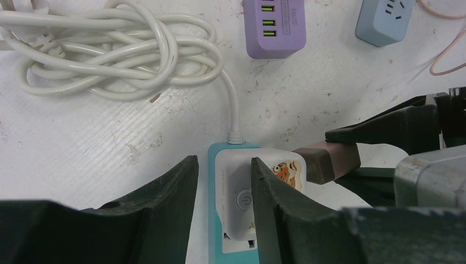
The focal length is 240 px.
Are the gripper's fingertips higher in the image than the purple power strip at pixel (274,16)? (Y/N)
N

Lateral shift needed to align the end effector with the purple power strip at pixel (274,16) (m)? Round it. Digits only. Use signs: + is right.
+0.04

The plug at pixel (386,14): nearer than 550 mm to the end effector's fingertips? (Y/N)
Y

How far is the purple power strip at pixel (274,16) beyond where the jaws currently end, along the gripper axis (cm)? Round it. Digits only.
13

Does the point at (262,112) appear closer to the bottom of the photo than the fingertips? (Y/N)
N

